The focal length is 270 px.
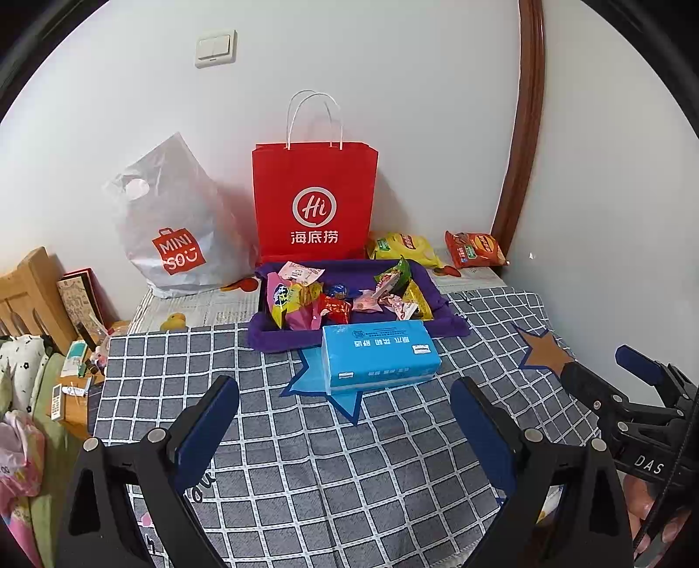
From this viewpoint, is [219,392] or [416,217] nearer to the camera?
[219,392]

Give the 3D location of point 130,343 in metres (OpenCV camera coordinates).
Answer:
(-0.373, 0.069, 0.354)

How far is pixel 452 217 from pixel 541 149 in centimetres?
36.1

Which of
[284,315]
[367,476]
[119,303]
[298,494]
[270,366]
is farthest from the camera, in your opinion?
[119,303]

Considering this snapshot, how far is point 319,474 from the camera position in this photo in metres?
0.26

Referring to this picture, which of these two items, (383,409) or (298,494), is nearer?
(298,494)

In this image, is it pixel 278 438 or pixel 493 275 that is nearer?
pixel 278 438

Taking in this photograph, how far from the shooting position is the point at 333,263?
564mm

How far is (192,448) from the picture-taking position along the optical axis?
66mm

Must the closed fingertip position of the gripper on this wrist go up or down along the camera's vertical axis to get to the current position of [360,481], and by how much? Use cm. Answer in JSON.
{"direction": "down", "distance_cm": 17.0}

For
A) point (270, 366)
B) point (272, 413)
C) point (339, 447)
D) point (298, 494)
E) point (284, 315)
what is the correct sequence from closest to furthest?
point (298, 494) → point (339, 447) → point (272, 413) → point (270, 366) → point (284, 315)

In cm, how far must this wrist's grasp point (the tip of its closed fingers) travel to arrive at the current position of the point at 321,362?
27.7

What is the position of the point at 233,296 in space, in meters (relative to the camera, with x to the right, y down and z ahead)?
(-0.223, -0.015, 0.505)

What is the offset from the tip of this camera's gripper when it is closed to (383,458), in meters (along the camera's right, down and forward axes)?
(0.046, 0.152, 0.153)

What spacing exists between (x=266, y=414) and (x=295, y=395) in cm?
4.9

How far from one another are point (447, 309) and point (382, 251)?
0.701 feet

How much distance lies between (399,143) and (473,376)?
0.53 metres

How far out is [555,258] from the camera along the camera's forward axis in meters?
0.55

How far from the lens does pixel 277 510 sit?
0.23m

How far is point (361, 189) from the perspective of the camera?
0.48 metres

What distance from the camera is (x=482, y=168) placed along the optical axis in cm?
61.5

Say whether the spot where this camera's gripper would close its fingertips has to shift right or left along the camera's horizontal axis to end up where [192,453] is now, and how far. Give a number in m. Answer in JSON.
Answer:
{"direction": "left", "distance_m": 0.048}

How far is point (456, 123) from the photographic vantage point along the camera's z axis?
20.62 inches

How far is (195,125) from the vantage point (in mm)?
411

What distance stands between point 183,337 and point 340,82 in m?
0.59

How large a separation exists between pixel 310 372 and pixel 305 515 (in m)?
0.20

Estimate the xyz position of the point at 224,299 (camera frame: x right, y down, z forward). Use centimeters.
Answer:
(-23.8, -0.8, 49.4)
